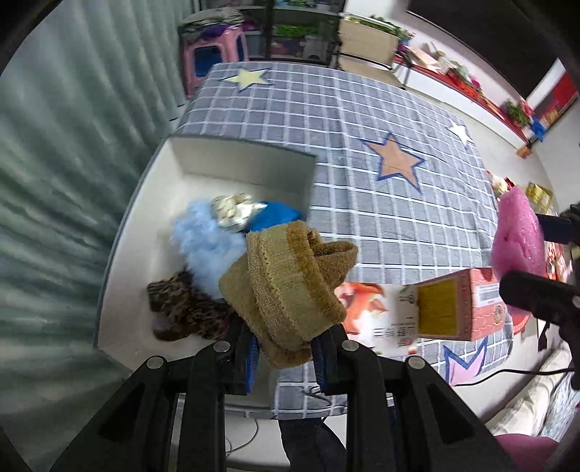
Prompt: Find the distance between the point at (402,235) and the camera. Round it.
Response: Maybe 33 centimetres.

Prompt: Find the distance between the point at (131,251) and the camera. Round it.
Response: Maybe 22 centimetres.

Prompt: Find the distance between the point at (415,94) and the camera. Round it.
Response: Maybe 129 centimetres.

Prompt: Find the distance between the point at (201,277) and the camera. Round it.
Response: Maybe 20 centimetres.

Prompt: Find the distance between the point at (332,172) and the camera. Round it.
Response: Maybe 35 centimetres.

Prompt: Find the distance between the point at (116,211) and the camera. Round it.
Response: Maybe 65 centimetres.

